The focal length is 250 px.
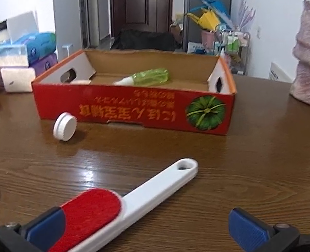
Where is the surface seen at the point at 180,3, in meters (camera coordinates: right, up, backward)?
(0.477, 2.263, -4.235)

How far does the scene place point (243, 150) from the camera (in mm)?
349

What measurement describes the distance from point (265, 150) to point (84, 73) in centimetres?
41.7

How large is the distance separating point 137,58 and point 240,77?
273 mm

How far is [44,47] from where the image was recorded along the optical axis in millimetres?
538

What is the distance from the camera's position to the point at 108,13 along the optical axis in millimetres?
4365

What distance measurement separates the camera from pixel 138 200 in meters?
0.238

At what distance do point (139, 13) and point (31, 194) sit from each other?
15.447ft

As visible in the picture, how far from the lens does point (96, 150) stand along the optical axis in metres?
0.342

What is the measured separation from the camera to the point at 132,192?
248 mm

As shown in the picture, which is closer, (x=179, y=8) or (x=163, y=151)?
(x=163, y=151)

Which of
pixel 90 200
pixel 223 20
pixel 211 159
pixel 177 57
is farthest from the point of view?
pixel 223 20

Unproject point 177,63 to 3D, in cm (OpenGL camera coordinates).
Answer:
(5.0, 14.2, -55.7)

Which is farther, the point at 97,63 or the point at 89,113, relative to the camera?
the point at 97,63

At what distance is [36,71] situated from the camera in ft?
1.695

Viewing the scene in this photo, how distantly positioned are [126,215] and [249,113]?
0.327m

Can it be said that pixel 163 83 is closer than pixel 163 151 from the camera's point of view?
No

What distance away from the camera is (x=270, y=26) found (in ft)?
4.792

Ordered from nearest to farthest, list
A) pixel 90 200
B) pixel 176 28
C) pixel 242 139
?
pixel 90 200
pixel 242 139
pixel 176 28

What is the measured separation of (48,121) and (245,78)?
0.491 meters

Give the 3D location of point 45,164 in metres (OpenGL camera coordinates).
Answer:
(-0.148, -0.049, -0.314)

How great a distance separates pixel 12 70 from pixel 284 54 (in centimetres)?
133.1

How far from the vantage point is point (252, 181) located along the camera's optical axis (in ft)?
0.966
